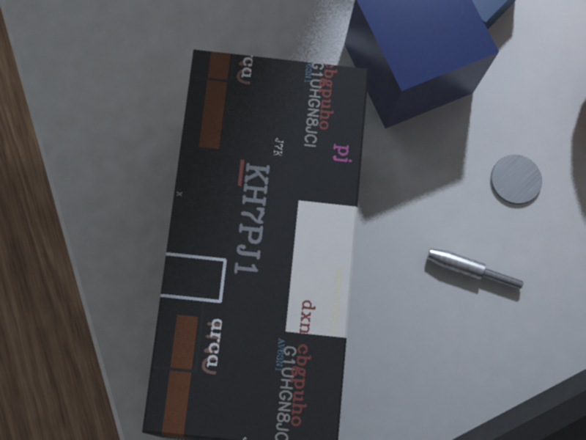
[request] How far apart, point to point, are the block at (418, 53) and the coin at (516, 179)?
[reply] 7.7 cm
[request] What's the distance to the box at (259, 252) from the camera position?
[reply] 32.2 cm
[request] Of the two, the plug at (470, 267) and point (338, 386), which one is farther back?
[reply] the plug at (470, 267)
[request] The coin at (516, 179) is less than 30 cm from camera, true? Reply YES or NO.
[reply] NO
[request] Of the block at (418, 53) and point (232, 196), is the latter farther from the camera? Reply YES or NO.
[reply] NO
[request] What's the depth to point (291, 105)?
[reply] 33.5 cm
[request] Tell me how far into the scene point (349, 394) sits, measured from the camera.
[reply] 38.8 cm
